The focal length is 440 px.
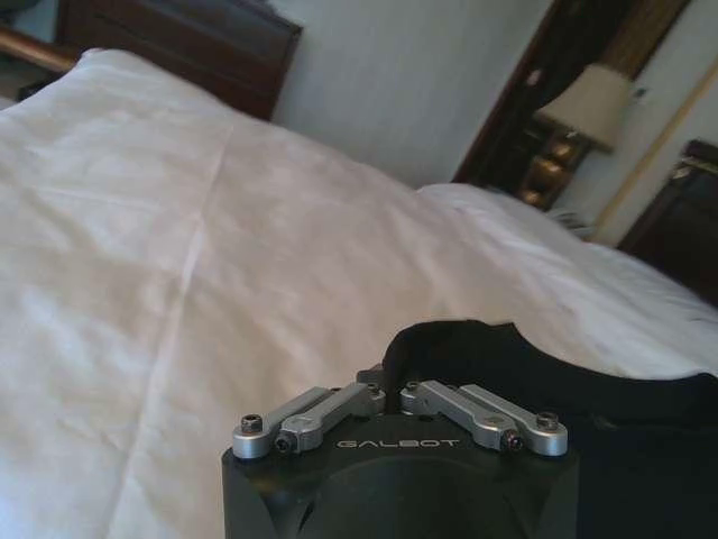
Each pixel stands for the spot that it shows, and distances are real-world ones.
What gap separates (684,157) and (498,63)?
5.928ft

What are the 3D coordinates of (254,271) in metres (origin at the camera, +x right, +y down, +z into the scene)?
(-0.126, -0.006, 0.521)

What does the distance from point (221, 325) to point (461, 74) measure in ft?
10.931

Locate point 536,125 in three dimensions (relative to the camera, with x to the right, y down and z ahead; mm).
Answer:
(1314, -1129, 3287)

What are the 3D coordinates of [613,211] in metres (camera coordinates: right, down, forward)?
(1.240, -0.318, 2.161)

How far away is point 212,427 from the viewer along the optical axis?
1.017 feet

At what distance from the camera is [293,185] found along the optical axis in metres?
0.841

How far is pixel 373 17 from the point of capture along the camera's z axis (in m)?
2.927

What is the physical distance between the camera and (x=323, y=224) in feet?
2.473

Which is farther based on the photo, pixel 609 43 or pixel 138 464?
pixel 609 43

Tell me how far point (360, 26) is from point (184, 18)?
45.87 inches

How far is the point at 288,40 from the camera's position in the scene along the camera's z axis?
2.468 m

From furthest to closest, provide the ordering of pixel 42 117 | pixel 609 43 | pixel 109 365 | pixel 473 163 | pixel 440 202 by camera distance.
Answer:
pixel 473 163 > pixel 609 43 > pixel 440 202 > pixel 42 117 > pixel 109 365

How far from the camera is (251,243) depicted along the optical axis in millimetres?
574

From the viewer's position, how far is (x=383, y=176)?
4.518 feet

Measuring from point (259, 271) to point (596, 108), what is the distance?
211.5 centimetres

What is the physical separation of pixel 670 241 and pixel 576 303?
122.7 centimetres

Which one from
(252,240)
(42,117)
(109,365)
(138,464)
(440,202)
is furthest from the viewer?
(440,202)

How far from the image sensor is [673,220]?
6.064 feet

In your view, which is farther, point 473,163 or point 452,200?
point 473,163

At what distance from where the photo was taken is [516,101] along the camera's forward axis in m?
3.253

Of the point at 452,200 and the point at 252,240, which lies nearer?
the point at 252,240

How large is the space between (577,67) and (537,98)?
0.306 metres
